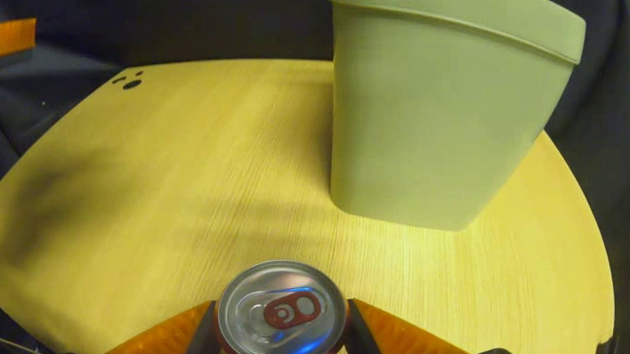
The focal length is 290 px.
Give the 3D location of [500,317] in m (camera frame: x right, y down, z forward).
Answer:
(0.200, 0.158, 0.213)

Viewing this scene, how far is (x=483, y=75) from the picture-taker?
0.155 m

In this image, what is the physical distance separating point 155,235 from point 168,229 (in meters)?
0.019

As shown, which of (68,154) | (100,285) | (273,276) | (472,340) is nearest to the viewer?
(273,276)

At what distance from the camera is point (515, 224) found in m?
0.294

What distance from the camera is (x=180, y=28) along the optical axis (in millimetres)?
535

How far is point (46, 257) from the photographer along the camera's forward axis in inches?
9.62

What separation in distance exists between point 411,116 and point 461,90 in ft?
0.153

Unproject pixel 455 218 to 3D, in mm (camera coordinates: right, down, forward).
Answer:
(151, 48, 275)

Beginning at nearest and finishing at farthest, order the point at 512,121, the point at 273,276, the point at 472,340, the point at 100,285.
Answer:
the point at 273,276 < the point at 512,121 < the point at 472,340 < the point at 100,285

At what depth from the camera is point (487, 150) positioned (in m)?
0.201

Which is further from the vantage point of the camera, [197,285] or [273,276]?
[197,285]

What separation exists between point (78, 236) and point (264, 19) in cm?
57.9

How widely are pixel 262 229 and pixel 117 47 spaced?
73.1 centimetres

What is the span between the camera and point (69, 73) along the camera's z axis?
558mm

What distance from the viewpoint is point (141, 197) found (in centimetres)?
33.1

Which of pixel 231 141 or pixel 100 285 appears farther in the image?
pixel 231 141

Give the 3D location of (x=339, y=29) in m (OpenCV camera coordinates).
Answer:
(0.021, -0.119, 0.177)

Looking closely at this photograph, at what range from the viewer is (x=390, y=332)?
0.350ft

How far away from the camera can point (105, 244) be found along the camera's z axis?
27.3 cm

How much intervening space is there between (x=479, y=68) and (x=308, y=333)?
7.95 inches

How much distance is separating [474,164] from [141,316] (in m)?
0.354

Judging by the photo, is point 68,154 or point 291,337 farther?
point 68,154
